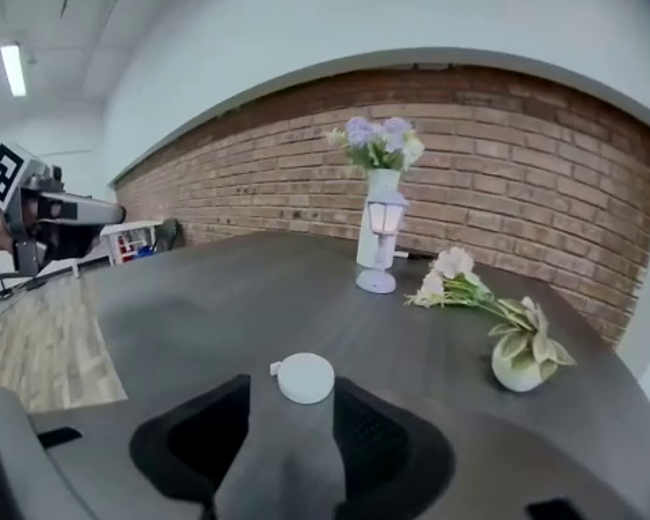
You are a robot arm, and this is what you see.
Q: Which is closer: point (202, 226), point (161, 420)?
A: point (161, 420)
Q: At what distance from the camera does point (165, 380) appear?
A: 5.3 in
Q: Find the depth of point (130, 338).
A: 6.8 in
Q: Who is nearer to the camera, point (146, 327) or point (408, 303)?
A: point (146, 327)
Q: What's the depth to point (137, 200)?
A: 76.2 in
